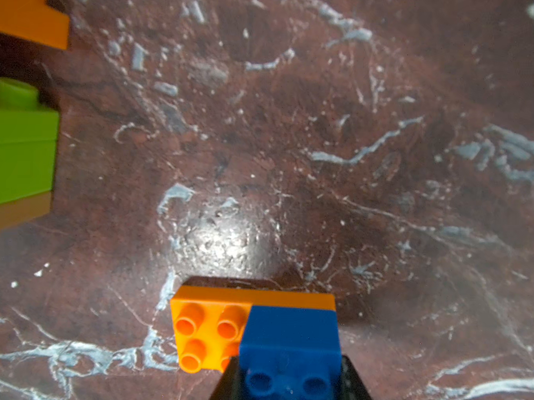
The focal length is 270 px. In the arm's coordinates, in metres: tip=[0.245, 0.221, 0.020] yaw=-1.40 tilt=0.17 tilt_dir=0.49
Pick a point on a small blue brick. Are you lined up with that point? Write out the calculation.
Small blue brick: pixel (290, 340)
Spot straight below the gripper: (288, 368)
Error right in the image ≈ 0.001 m
Error up in the image ≈ 0.016 m
Image right, in the arm's axes = (cos(yaw), sin(yaw)) = (cos(-1.40), sin(-1.40)) = (0.170, -0.985)
Image up, in the arm's axes = (-sin(yaw), cos(yaw)) = (0.985, 0.170)
Move = error right × image right + error up × image up = 0.001 × (0.170, -0.985) + 0.016 × (0.985, 0.170) = (0.016, 0.002) m
Target = tip + move = (0.245, 0.221) + (0.016, 0.002) = (0.261, 0.223) m
Length of the move = √(0.016² + 0.002²) = 0.016 m
Lined up (within 0.02 m)? 0.016 < 0.02, so yes
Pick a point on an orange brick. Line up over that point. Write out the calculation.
Orange brick: pixel (202, 333)
Spot straight below the gripper: (288, 368)
Error right in the image ≈ -0.035 m
Error up in the image ≈ 0.005 m
Image right, in the arm's axes = (cos(yaw), sin(yaw)) = (cos(-1.40), sin(-1.40)) = (0.170, -0.985)
Image up, in the arm's axes = (-sin(yaw), cos(yaw)) = (0.985, 0.170)
Move = error right × image right + error up × image up = -0.035 × (0.170, -0.985) + 0.005 × (0.985, 0.170) = (-0.001, 0.035) m
Target = tip + move = (0.245, 0.221) + (-0.001, 0.035) = (0.244, 0.256) m
Length of the move = √((-0.001)² + 0.035²) = 0.035 m
Lined up to begin with (within 0.02 m)? 0.035 ≥ 0.02, so no
